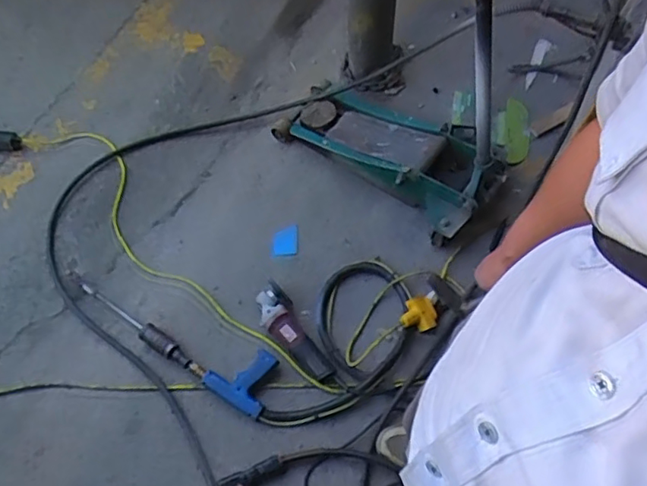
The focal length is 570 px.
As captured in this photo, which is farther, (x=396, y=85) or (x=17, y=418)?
(x=396, y=85)

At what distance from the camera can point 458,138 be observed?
5.313ft

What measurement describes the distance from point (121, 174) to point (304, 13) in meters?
1.023

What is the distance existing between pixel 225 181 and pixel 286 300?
17.69 inches

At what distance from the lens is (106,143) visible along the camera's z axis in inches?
65.32

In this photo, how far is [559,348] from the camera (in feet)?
1.009

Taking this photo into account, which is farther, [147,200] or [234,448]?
[147,200]

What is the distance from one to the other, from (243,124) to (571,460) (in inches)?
62.52

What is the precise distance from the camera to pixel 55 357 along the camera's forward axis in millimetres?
1408

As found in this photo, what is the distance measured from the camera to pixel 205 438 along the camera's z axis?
51.23 inches

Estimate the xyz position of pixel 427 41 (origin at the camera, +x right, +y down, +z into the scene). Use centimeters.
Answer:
(37.1, -72.1, 203.2)

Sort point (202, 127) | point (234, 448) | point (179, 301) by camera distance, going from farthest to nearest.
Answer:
point (202, 127), point (179, 301), point (234, 448)

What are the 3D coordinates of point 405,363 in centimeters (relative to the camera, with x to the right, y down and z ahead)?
(19.4, 28.3, 133.9)

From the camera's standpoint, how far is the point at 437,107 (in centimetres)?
171.3

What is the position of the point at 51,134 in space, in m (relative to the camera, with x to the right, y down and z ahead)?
(-0.804, -0.320, 1.679)

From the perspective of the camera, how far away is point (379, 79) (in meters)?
1.767

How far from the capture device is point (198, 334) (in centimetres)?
140.4

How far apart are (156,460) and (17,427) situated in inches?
13.97

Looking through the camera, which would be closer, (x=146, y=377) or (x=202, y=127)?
(x=146, y=377)

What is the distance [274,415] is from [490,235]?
28.58 inches

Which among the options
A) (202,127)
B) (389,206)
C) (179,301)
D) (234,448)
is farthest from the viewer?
(202,127)

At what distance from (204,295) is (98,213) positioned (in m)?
0.431

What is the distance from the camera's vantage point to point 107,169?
1.642 m
